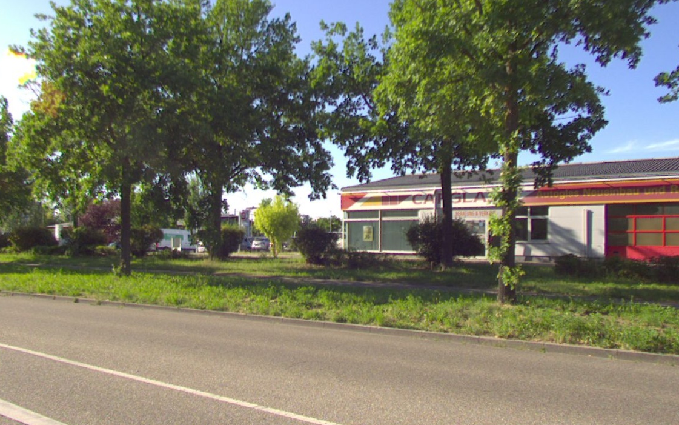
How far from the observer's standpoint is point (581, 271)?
1995cm

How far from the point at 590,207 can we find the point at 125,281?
22014 millimetres

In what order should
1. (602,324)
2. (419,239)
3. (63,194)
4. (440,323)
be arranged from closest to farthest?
(602,324), (440,323), (63,194), (419,239)

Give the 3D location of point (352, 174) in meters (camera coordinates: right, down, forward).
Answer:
(0.43, -1.33, 22.36)

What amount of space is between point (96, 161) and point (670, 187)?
80.1ft

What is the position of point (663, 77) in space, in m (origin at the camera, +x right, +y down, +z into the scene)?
(9.16, -3.72, 18.41)

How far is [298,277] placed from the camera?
22.5m

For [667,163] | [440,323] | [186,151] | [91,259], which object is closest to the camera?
[440,323]

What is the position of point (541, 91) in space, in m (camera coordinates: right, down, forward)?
(3.52, -2.06, 11.15)

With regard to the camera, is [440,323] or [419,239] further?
[419,239]

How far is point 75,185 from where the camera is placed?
19857 mm

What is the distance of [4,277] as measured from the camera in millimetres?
23436

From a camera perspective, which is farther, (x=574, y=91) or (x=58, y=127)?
(x=58, y=127)

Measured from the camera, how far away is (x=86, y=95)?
16.1m

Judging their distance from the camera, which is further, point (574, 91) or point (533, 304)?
point (533, 304)

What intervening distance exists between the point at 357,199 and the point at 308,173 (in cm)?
1092

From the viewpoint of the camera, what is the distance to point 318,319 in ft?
39.3

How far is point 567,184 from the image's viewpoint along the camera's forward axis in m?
30.6

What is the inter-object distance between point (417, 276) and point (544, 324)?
35.1 feet

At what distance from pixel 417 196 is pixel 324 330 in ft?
79.0

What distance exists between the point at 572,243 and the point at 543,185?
1210 centimetres

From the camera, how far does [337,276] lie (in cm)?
2168

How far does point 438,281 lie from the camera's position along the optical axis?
19.6 meters
